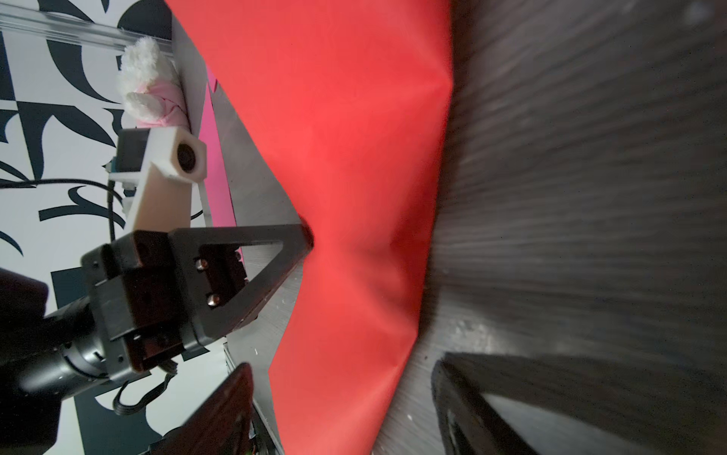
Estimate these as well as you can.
Prompt: Does the hand's line of travel pass the red paper seen at (334, 74) at a distance of 0.04 m or less?
Response: No

Prompt: How far forward of the tool tip is the red paper seen at (334, 74), along the tool axis (m)?
Response: Around 0.035 m

